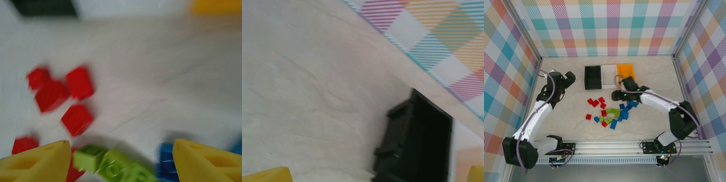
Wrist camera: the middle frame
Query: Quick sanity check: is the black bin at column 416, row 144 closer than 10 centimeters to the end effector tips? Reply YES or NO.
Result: NO
